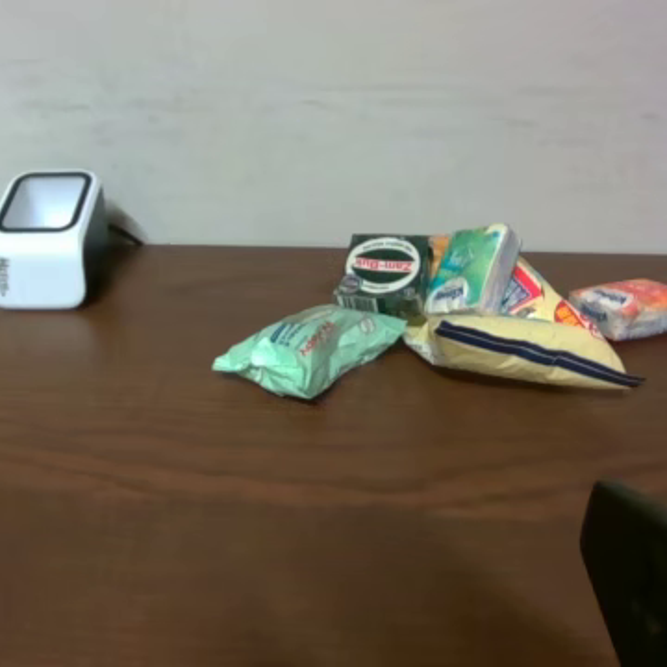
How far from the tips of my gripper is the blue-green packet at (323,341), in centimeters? ~31.2 centimetres.
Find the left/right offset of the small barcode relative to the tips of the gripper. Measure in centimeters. 7.3 centimetres to the right.
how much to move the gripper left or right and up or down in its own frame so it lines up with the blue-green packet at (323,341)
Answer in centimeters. 3.9 centimetres to the right, 10.3 centimetres down.
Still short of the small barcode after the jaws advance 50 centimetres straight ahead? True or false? False.
